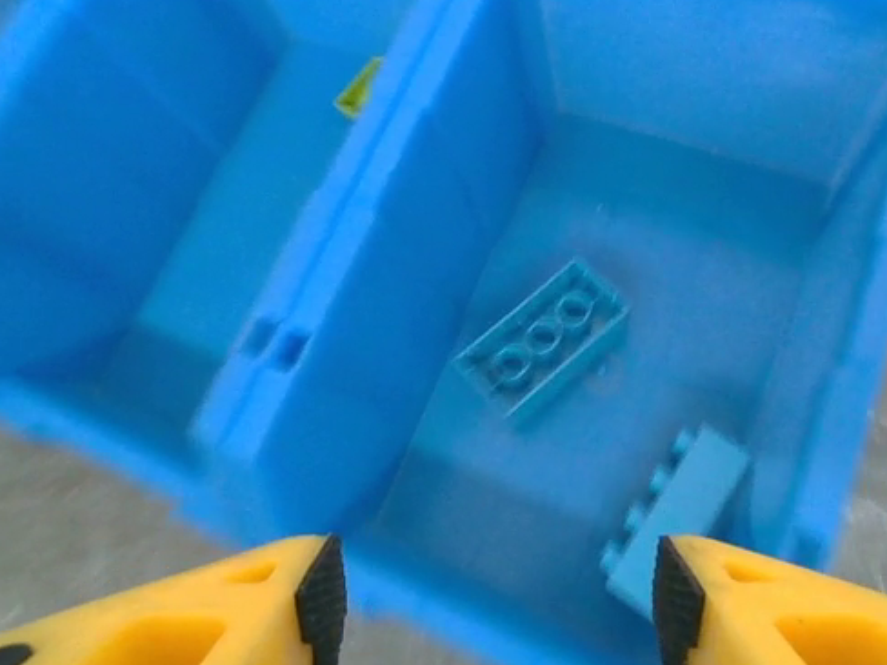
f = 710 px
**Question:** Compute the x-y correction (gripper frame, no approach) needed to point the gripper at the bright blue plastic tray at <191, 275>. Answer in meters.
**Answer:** It's 0.147 meters left and 0.065 meters down.

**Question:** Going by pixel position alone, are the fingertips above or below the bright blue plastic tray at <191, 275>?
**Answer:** In the camera image, the fingertips are below the bright blue plastic tray at <191, 275>.

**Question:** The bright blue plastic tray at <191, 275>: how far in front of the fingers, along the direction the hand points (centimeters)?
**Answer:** Roughly 24.3 centimeters ahead of the tips.

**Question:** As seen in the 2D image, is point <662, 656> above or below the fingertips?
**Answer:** Point <662, 656> appears below the fingertips in the 2D image.

